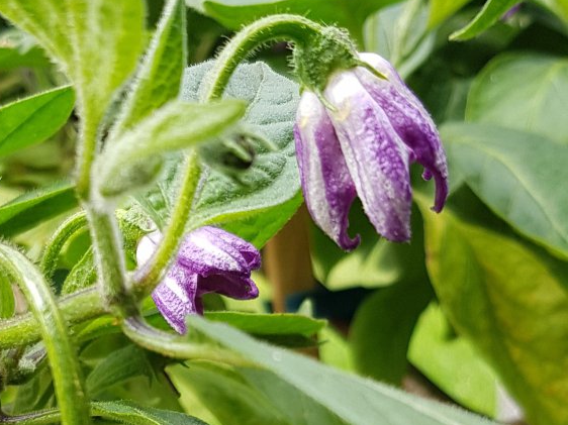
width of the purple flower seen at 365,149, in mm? 23 mm
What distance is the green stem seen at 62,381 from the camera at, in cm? 20.5 cm
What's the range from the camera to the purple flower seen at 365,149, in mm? 236 mm
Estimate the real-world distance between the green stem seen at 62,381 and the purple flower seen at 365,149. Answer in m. 0.065 m
